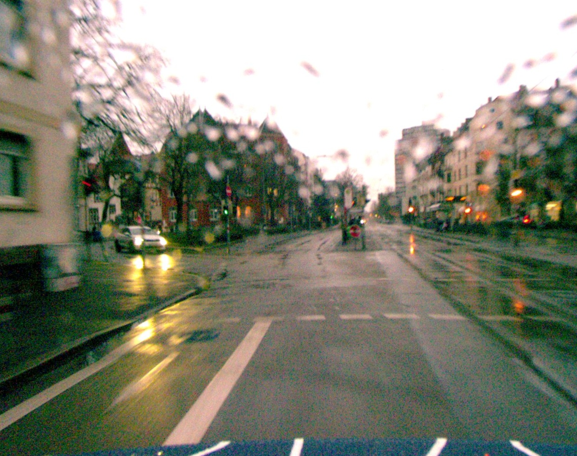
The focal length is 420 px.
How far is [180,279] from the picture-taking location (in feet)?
45.7

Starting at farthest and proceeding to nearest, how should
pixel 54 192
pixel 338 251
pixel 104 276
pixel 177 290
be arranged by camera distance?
pixel 338 251 > pixel 104 276 > pixel 177 290 > pixel 54 192

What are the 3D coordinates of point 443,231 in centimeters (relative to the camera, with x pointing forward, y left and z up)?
(3666, -1370, -31)

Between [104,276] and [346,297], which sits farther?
[104,276]

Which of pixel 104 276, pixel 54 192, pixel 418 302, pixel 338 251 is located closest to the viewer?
pixel 418 302

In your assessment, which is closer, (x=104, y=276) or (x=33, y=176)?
(x=33, y=176)

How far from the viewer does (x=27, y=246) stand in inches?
375

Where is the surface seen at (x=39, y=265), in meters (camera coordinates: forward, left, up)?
(9.76, 5.62, -0.84)

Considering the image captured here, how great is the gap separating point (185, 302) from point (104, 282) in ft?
12.0

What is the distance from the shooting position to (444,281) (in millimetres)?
10280

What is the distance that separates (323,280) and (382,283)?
71.9 inches

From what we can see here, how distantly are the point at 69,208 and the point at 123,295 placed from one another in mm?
2690

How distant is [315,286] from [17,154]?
7.44 meters

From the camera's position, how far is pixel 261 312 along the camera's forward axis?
8127 millimetres

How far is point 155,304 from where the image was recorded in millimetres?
9566

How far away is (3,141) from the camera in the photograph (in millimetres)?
9111

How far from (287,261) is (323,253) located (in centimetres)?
276

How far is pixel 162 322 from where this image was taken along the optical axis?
8.04 meters

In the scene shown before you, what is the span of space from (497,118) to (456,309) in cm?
7022

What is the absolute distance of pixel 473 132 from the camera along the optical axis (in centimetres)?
6990

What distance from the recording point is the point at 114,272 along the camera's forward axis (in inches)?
626

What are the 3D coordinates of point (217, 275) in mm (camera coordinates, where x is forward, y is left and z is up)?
(14823, 2440, -1656)

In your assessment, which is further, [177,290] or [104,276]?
[104,276]
